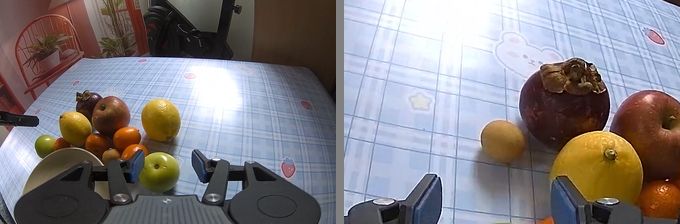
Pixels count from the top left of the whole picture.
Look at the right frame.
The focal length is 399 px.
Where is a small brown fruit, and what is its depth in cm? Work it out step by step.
Location: (503, 142)
Edges: (484, 126), (521, 156)
Apparent size = √((521 - 484)² + (156 - 126)²) = 48 px
Real size ≈ 3.0 cm
Depth = focal length × real size / apparent size = 399 × 3.0 / 48 = 24.9 cm
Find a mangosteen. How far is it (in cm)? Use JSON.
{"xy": [564, 107], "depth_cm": 24.1}
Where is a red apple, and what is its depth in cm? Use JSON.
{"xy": [655, 134], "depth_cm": 24.6}
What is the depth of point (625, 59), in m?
0.38
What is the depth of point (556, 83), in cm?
24.0
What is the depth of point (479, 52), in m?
0.31
